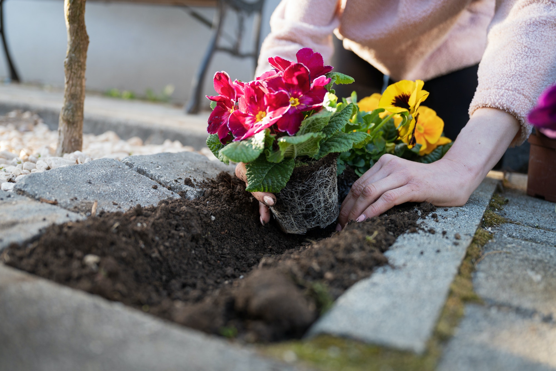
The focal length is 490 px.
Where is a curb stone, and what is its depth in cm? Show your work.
Pixel: (408, 282)
Edges: (354, 337), (496, 181)
Size in the image = √((496 - 354)² + (337 - 181)²) = 211 px
Real size ≈ 23.0 cm
Depth = focal length × real size / size in the image = 490 × 23.0 / 211 = 53.4 cm
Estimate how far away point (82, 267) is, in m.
0.55
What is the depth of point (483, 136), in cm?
82.5
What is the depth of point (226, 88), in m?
0.73
